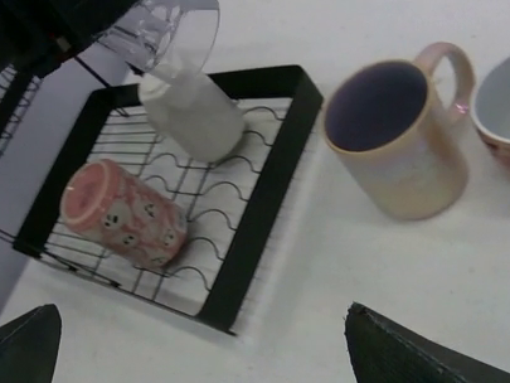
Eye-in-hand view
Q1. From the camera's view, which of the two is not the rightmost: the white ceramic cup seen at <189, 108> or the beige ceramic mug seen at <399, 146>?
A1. the white ceramic cup

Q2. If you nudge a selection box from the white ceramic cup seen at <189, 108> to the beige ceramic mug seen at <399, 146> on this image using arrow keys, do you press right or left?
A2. right

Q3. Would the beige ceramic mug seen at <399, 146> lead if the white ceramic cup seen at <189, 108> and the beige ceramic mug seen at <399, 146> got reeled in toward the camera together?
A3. yes

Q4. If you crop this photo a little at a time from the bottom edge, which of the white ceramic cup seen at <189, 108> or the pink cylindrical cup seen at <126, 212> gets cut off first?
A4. the pink cylindrical cup

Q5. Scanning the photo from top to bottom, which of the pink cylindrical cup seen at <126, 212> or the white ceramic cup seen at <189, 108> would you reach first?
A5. the white ceramic cup

